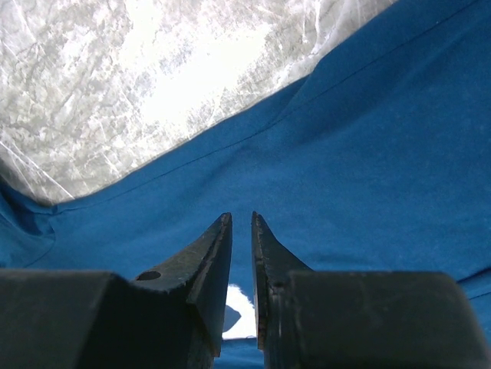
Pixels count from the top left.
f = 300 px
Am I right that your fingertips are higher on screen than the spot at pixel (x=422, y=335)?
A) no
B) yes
B) yes
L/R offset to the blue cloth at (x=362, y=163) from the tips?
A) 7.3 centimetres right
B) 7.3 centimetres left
A) 7.3 centimetres right
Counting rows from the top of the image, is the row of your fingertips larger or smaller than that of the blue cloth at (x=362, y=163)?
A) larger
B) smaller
A) larger
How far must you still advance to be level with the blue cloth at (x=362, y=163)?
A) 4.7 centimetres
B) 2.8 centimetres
A) 4.7 centimetres
